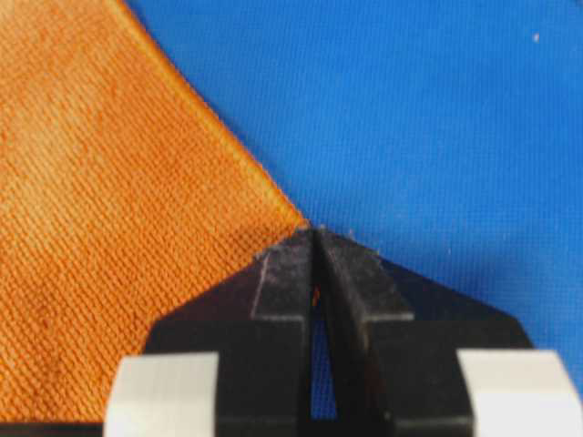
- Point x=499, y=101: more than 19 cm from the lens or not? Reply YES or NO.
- NO
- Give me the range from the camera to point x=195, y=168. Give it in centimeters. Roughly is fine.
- 15 cm from the camera.
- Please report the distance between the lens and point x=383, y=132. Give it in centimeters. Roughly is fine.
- Looks like 15 cm.
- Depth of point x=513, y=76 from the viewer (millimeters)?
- Point x=513, y=76 sits about 149 mm away.
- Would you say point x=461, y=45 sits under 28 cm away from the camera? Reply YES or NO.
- YES
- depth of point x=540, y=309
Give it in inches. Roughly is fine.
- The depth is 5 in.
